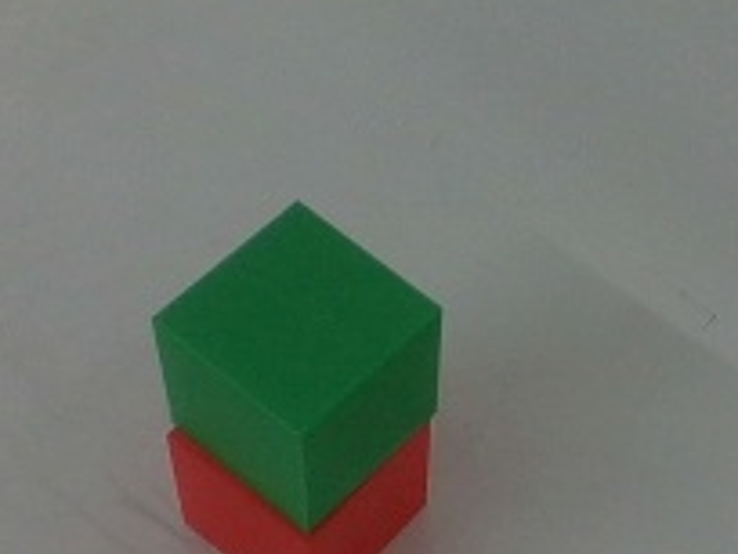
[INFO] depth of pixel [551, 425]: 50 cm
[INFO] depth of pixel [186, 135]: 56 cm
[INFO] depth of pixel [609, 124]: 57 cm
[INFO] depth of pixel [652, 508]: 49 cm
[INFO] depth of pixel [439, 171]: 56 cm
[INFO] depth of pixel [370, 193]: 55 cm
